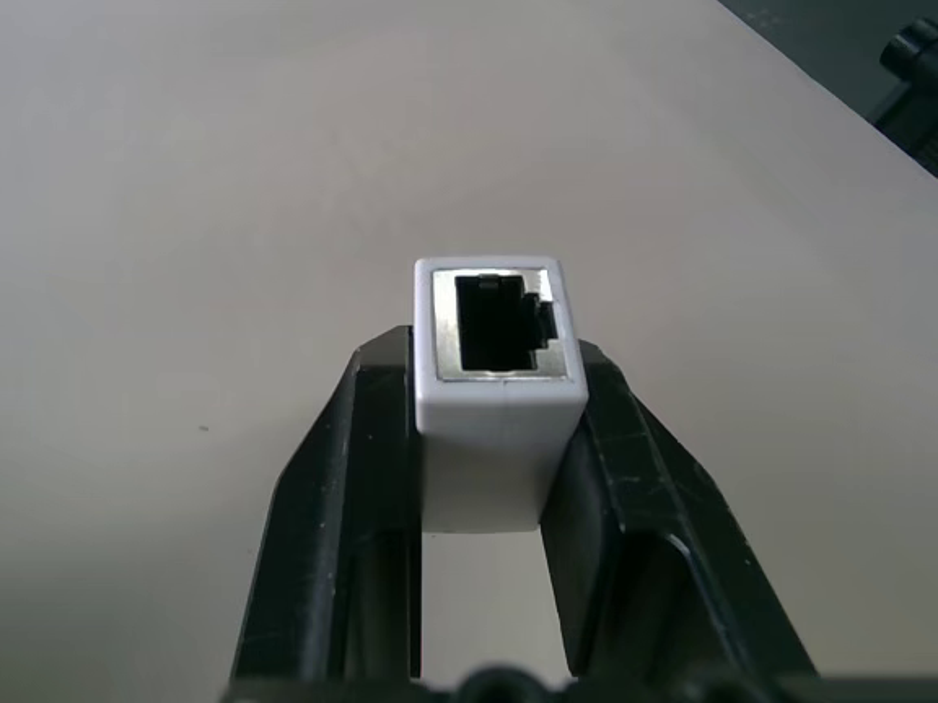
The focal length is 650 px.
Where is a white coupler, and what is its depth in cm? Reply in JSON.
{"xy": [497, 396], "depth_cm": 6.8}
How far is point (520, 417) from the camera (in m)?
0.07
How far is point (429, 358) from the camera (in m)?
0.07
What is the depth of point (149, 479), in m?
0.12
